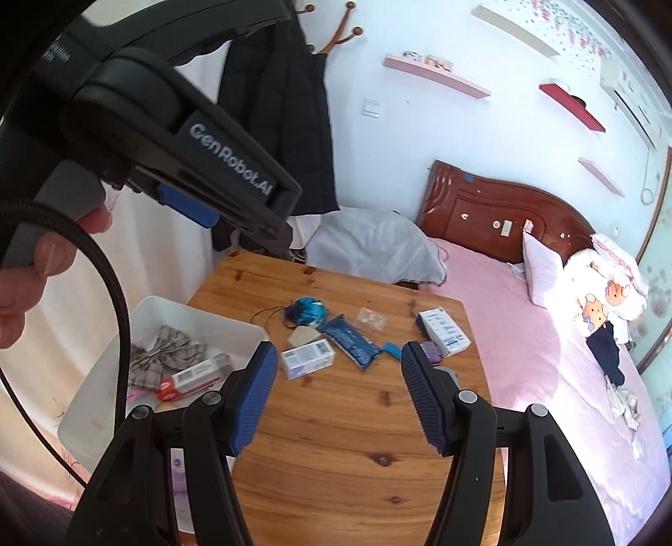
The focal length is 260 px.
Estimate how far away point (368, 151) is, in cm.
105.3
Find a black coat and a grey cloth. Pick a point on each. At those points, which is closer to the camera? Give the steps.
Black coat: pixel (271, 90), depth ≈ 54.4 cm
Grey cloth: pixel (379, 245), depth ≈ 91.6 cm
Comparison: 54.4 < 91.6
Answer: black coat
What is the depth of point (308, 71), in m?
0.547
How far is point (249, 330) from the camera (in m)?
0.347
